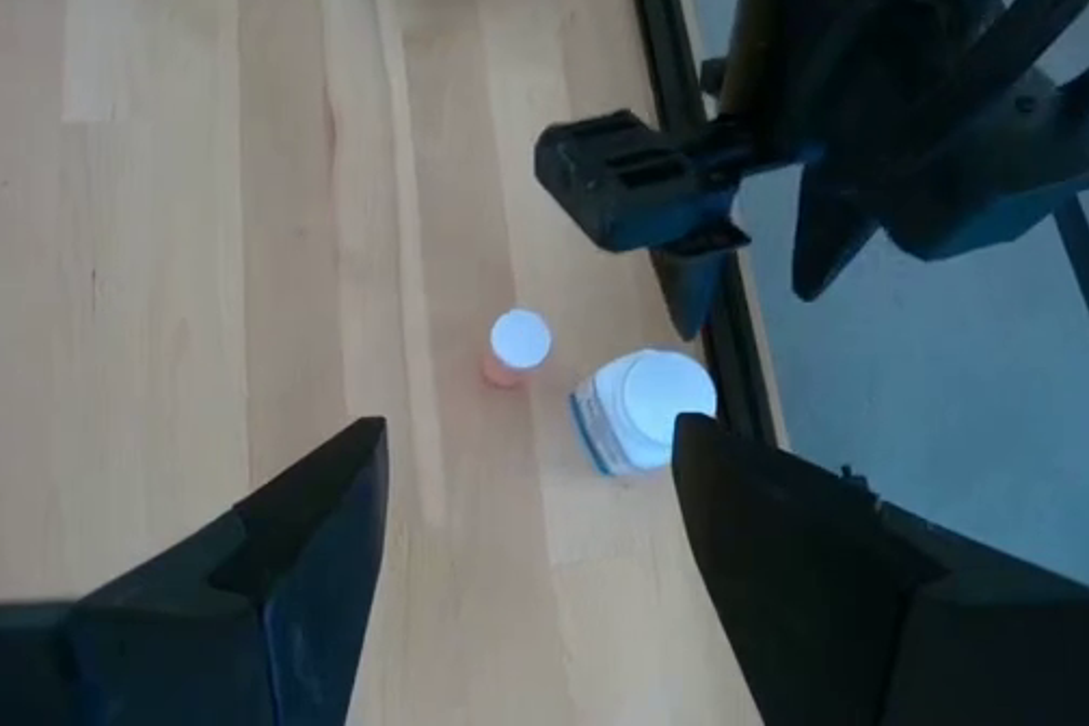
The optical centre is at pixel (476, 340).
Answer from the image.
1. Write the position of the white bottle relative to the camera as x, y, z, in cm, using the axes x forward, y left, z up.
[28.6, -7.1, -2.1]
